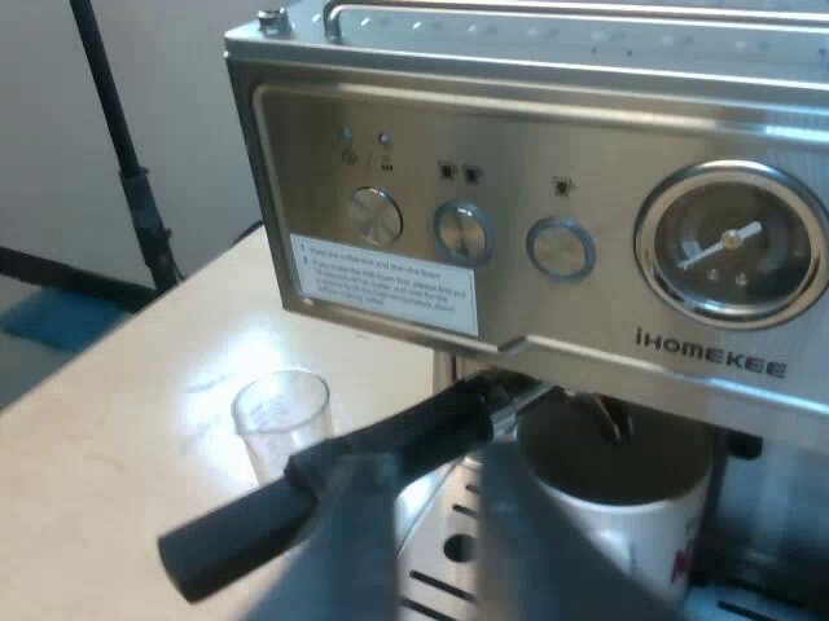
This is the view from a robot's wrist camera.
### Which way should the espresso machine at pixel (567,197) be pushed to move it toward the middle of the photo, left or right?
Left.

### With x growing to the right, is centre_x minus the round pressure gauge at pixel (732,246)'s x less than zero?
Yes.

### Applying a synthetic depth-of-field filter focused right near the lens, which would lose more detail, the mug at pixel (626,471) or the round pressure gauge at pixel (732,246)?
The mug.

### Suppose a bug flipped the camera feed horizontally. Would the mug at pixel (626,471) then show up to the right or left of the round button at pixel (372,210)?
Left.

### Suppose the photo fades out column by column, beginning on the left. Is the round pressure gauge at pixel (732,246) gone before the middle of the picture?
No.

